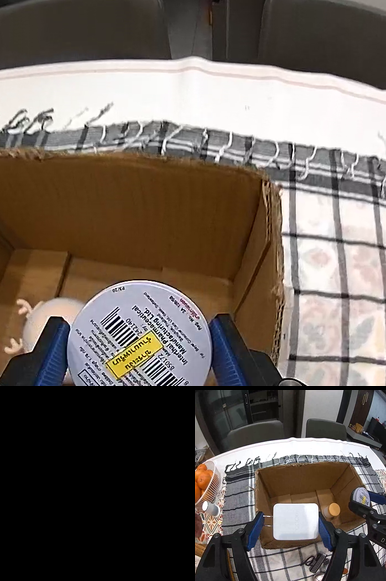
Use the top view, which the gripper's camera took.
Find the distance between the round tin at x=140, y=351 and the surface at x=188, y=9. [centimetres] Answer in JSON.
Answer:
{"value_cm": 272.9}
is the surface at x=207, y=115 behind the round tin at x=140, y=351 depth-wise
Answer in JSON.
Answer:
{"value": true}
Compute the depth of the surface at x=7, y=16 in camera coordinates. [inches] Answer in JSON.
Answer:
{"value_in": 19.9}
